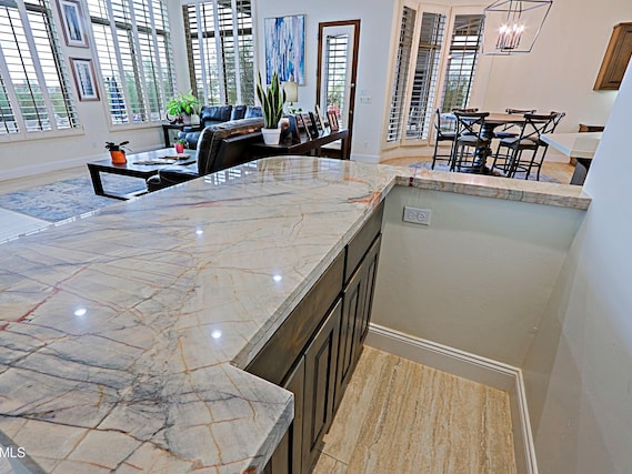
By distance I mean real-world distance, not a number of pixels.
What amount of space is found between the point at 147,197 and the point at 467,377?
5.83 feet

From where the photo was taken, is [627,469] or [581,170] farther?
[581,170]

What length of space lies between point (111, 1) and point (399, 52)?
4.87m

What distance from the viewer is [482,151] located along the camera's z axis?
483 cm

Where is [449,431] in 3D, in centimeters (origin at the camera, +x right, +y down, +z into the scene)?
(59, 87, 153)

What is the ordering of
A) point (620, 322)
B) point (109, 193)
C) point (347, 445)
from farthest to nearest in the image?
point (109, 193) → point (347, 445) → point (620, 322)

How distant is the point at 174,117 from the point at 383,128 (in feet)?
13.7

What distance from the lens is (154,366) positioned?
19.4 inches

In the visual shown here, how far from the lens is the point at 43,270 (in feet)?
2.33

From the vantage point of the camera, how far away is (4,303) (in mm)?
600

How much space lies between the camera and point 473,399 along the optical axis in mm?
1705

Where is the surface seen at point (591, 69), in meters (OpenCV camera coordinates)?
(4.40, -2.69, 5.57)

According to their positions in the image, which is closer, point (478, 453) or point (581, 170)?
point (478, 453)

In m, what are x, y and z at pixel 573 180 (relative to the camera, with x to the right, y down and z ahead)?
(1.65, -0.36, 2.23)

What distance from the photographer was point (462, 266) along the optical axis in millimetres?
1635

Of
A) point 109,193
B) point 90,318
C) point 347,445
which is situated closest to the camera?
point 90,318

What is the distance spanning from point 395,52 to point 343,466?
19.3 feet

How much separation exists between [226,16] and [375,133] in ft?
12.0

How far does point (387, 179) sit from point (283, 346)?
37.8 inches

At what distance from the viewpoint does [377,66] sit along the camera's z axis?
553 centimetres

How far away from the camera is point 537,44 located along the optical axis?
578 centimetres

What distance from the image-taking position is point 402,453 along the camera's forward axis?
1.41m

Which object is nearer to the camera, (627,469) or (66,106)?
(627,469)
